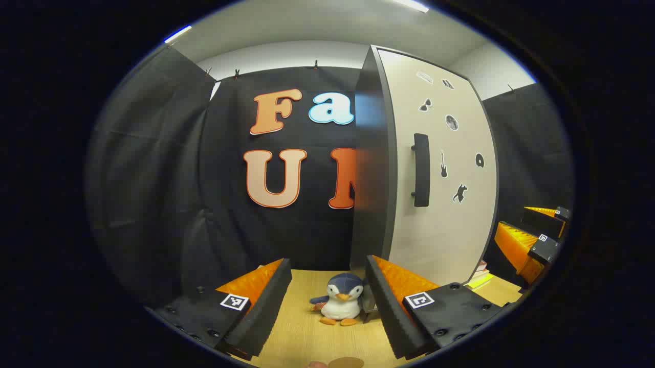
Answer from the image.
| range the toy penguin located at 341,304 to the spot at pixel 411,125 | 0.554 metres |
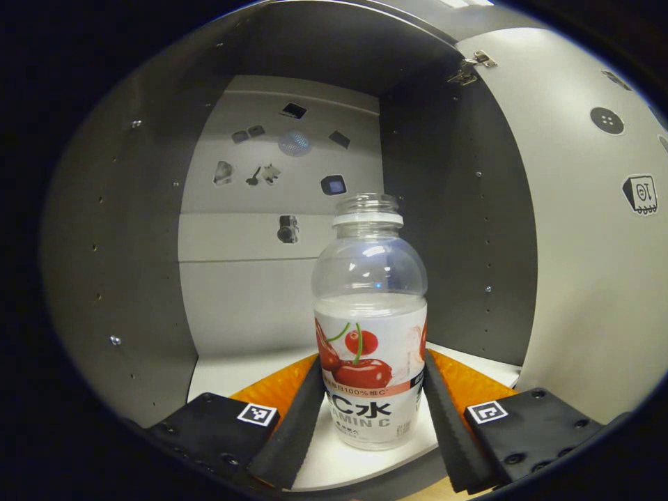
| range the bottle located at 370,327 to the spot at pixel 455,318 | 0.236 metres |
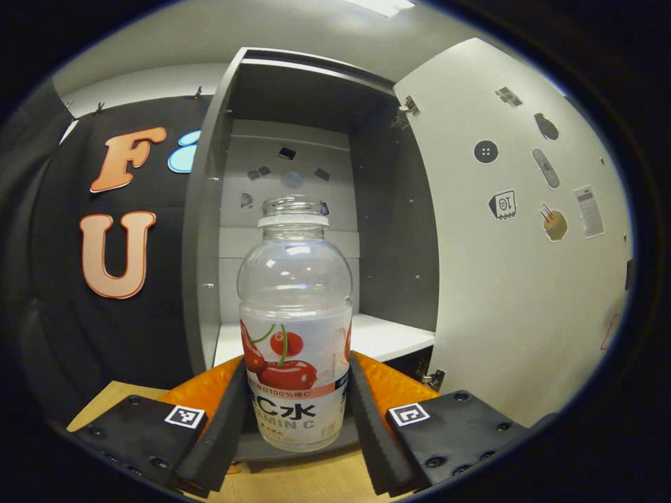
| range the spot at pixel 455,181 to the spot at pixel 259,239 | 0.422 metres |
